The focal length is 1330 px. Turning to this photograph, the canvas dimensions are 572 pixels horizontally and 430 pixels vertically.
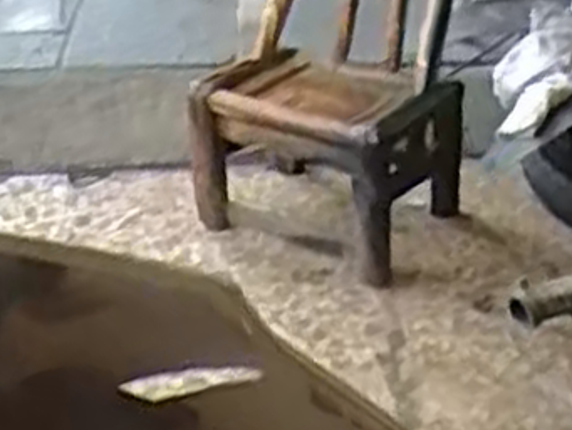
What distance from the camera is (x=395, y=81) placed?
1909 millimetres

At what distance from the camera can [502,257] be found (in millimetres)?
1882

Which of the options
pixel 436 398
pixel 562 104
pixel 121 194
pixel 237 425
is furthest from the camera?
pixel 121 194

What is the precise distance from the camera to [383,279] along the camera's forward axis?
1834mm

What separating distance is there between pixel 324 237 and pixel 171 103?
39.2 centimetres

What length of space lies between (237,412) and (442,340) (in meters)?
0.92

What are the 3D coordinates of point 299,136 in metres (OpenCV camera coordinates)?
(0.017, -0.101, 1.715)

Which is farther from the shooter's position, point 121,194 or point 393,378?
point 121,194

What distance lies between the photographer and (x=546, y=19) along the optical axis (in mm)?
1851

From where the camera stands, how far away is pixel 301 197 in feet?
6.56

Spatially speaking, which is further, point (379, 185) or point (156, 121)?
point (156, 121)

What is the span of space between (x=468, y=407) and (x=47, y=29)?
3.686 ft

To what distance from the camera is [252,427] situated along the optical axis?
2.578 feet

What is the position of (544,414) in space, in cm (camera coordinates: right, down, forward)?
(30.5, 23.5, 157.4)

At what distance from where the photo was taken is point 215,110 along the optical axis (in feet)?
6.09

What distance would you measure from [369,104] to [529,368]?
0.46 meters

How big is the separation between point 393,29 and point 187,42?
0.58 m

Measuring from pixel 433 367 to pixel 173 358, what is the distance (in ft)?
2.90

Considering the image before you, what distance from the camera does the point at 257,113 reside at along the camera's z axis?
1.77 meters

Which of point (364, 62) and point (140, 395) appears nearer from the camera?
point (140, 395)

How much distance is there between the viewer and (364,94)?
74.74 inches

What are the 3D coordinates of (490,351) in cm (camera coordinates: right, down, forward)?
(25.5, 17.0, 166.0)

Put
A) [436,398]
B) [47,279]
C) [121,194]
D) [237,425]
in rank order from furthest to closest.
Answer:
[121,194] → [436,398] → [237,425] → [47,279]
